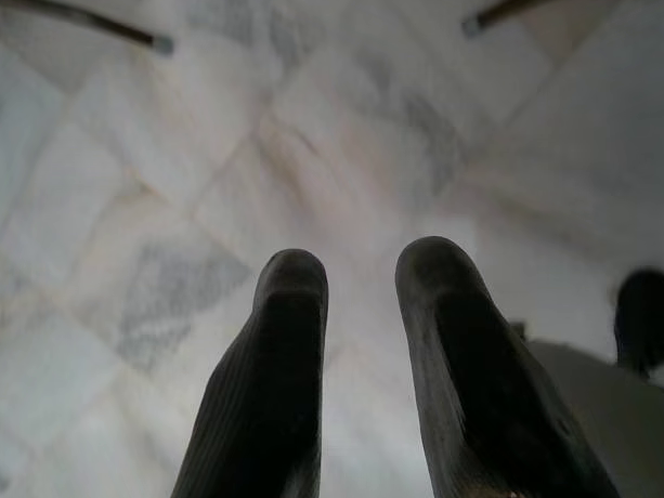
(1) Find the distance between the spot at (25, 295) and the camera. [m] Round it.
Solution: 0.73
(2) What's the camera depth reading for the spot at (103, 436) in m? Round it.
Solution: 0.72
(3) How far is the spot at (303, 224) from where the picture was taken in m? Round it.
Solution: 0.65
